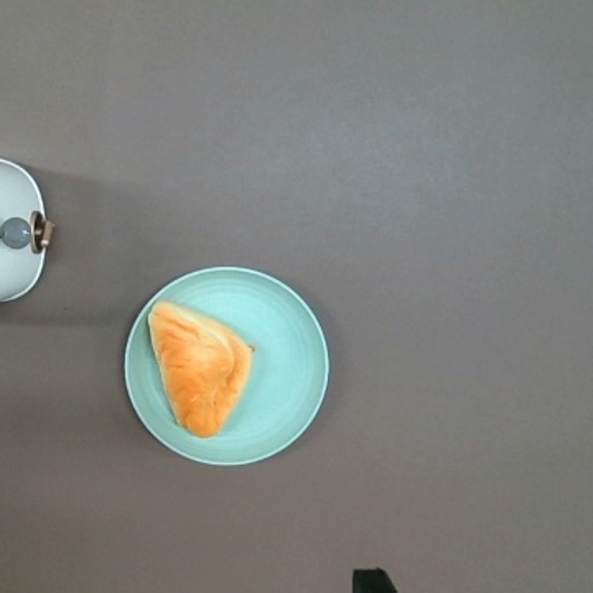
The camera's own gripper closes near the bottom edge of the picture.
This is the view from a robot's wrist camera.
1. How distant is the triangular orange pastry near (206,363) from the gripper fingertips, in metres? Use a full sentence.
The triangular orange pastry near (206,363) lies roughly 0.439 m from the fingertips.
